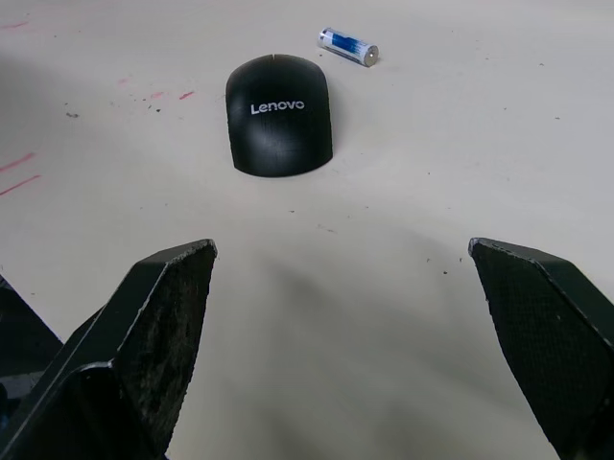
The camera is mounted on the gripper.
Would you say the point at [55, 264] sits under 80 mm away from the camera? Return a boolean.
False
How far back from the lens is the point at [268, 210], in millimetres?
171 mm.
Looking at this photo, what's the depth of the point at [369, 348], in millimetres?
121 mm.
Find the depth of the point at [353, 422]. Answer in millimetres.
108 mm.
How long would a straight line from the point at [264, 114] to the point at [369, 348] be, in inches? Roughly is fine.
5 in.
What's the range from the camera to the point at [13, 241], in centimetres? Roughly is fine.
17 cm.
